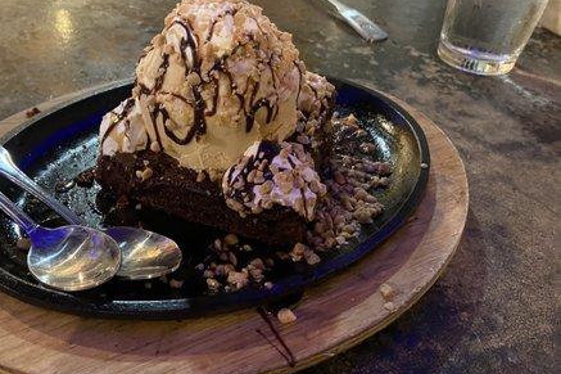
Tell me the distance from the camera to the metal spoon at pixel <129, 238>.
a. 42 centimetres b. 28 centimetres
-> a
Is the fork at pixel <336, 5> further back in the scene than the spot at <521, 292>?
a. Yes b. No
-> a
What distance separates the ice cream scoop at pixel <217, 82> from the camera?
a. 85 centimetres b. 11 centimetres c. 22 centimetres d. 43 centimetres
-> d
